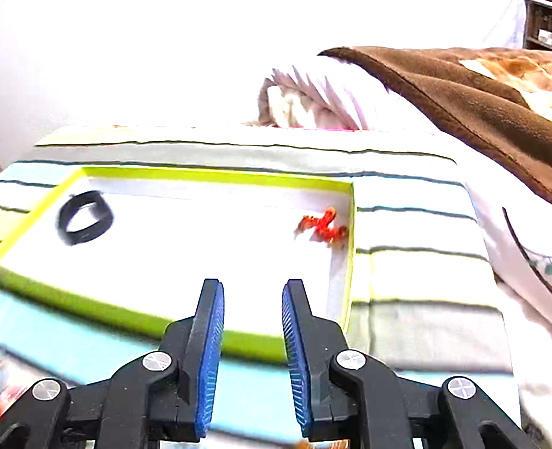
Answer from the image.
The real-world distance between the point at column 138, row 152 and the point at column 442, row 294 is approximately 366 millimetres.
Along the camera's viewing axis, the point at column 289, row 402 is 190 millimetres out.
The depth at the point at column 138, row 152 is 419 millimetres.
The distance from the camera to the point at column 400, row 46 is 1445 millimetres.
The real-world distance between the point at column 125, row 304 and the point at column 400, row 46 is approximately 1640 millimetres.
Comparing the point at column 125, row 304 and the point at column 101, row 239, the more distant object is the point at column 101, row 239.
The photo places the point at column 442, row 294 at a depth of 234 millimetres.
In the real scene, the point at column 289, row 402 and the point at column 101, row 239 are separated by 214 millimetres, point to point.
